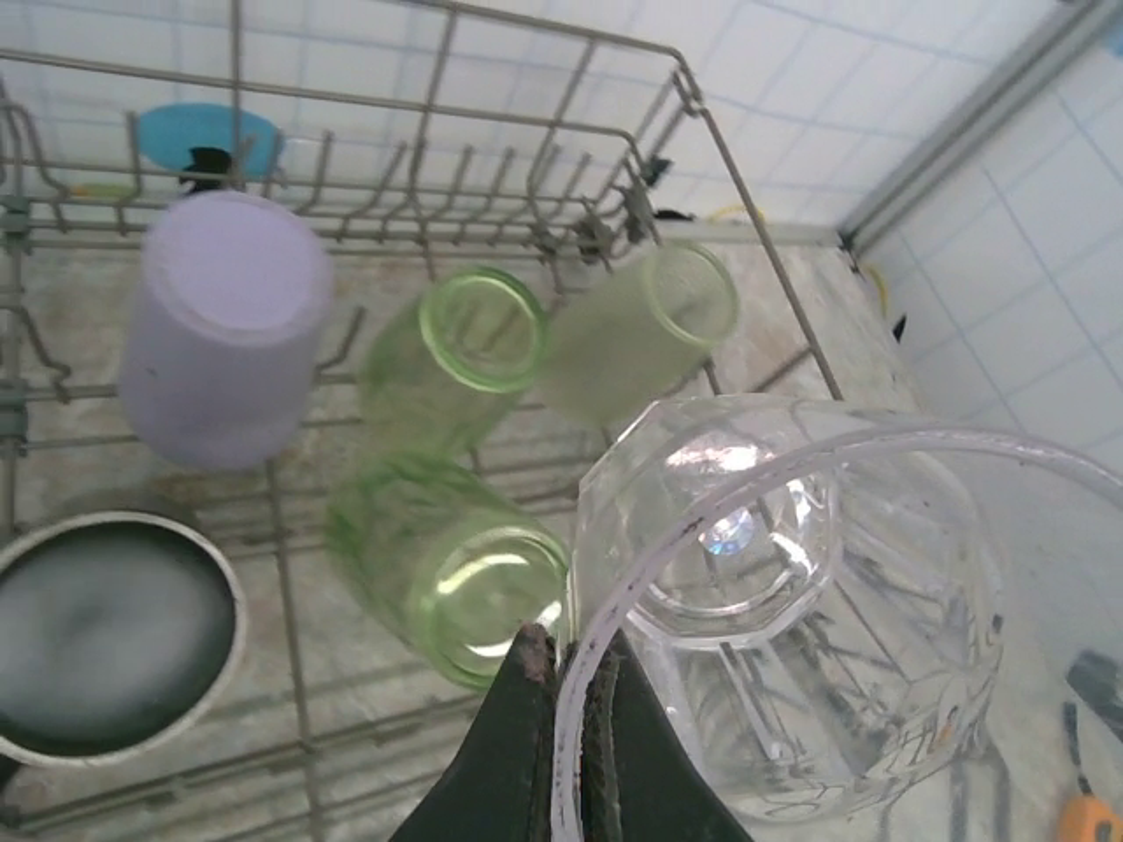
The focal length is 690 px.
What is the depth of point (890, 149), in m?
0.658
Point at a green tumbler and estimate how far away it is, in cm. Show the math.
Position in the image: (450, 367)
Edge pixels: (396, 317), (499, 420)
Span in pixels = sqrt((499 - 396)^2 + (420 - 317)^2) = 146 px
Actual span: about 6.9 cm
Distance = focal length * actual span / span in pixels = 690 * 6.9 / 146 = 32.6 cm
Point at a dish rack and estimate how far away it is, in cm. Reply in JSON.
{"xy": [536, 211], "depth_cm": 52.1}
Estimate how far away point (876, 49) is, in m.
0.536
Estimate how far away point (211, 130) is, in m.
0.429
